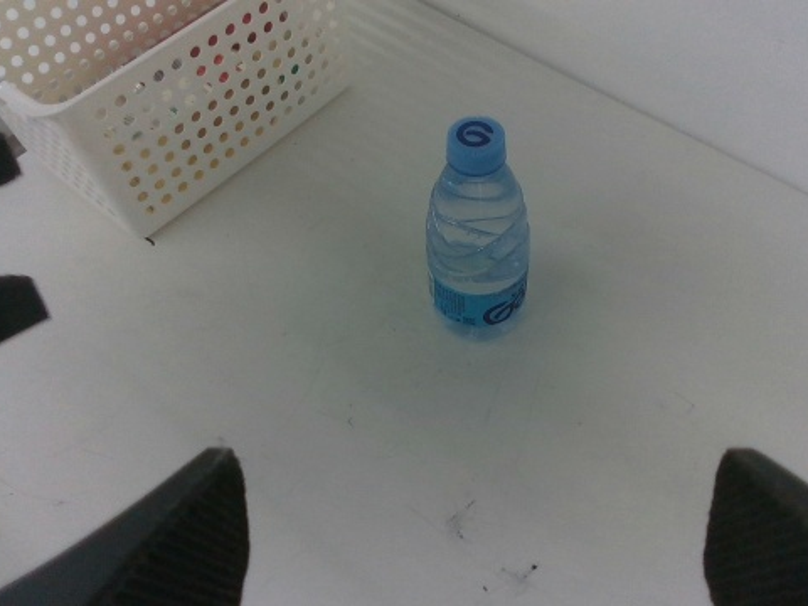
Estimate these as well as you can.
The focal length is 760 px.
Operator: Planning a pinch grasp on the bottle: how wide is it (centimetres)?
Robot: 6.1cm
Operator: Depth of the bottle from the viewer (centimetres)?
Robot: 44.0cm
